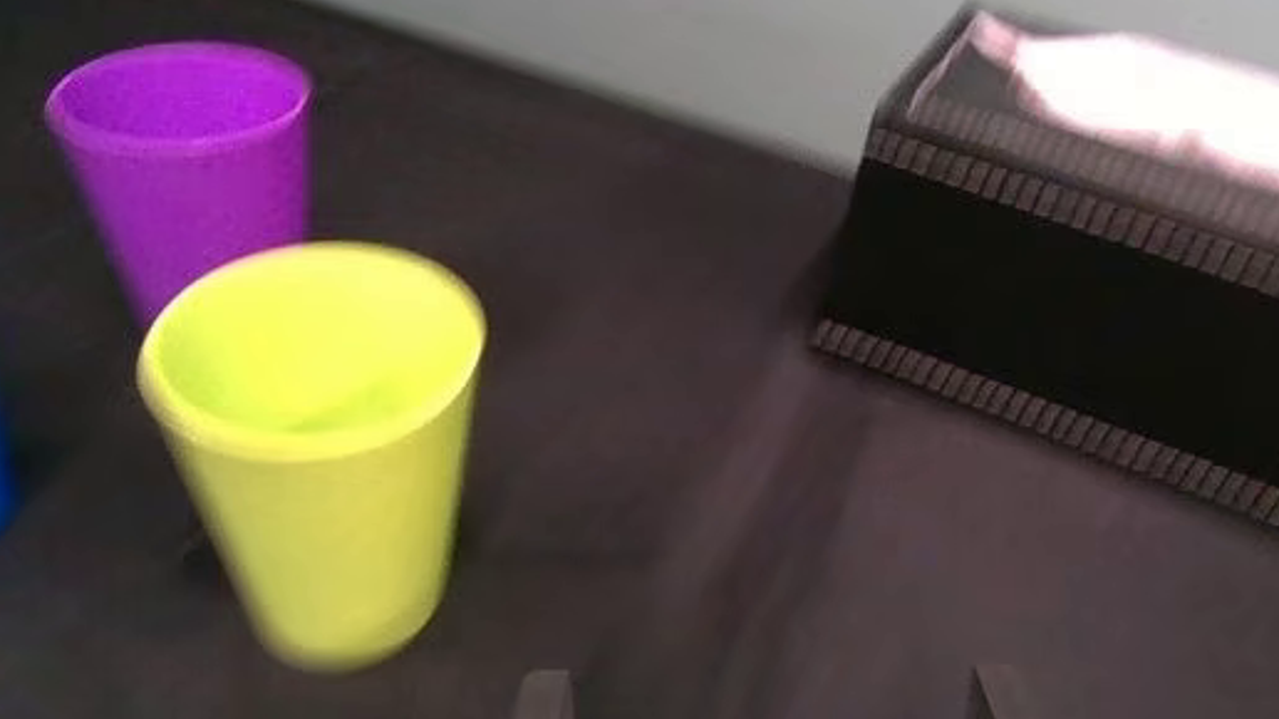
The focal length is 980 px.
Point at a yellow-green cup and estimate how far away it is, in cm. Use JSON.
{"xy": [306, 373], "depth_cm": 22.8}
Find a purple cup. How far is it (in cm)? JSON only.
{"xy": [216, 107], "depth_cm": 29.7}
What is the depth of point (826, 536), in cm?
28.8
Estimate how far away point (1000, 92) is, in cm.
31.5
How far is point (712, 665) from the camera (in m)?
0.248
